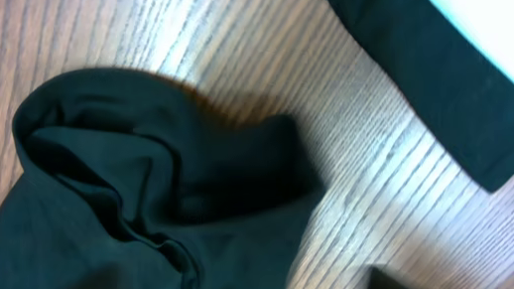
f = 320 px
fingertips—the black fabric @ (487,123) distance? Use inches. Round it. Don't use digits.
Eight inches.
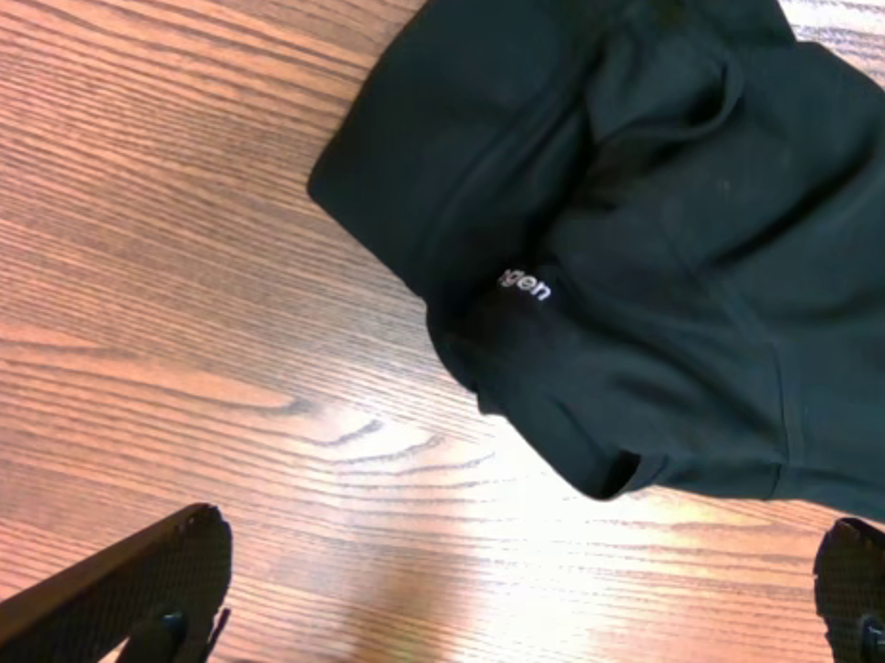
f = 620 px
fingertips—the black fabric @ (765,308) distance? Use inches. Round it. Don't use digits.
Eight inches.
